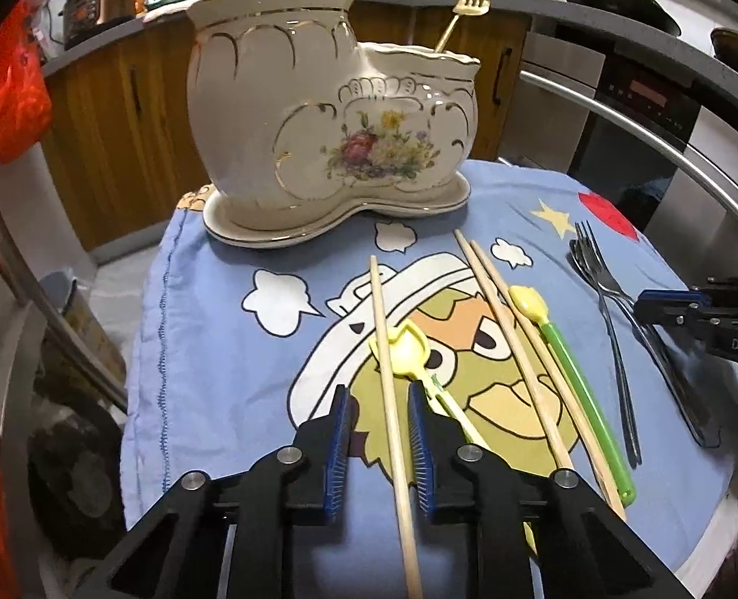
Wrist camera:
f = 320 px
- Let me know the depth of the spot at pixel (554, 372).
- 140 mm
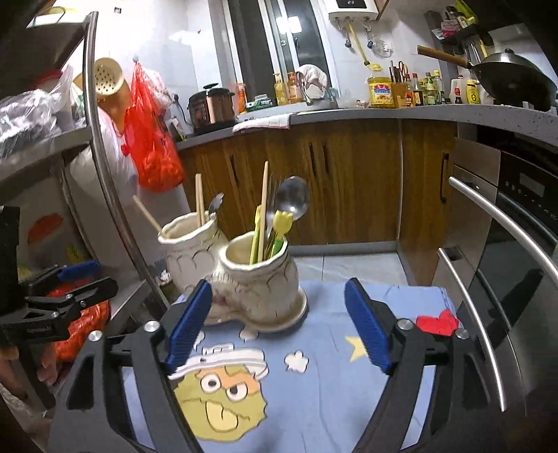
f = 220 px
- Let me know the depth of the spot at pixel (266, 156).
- 1015 mm
